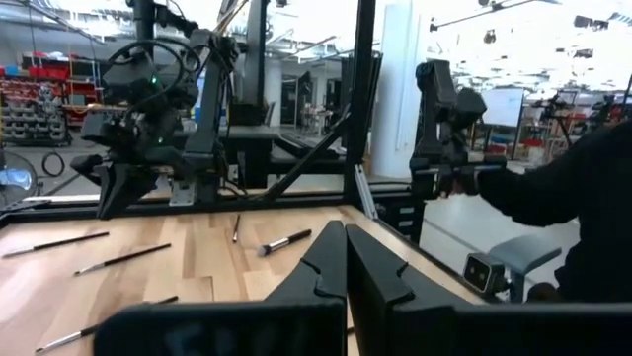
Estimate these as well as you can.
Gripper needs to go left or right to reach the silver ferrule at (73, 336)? Left.
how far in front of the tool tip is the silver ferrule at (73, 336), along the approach 5.7 inches.
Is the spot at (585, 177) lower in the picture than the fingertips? No.
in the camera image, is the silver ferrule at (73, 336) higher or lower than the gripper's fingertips Lower.
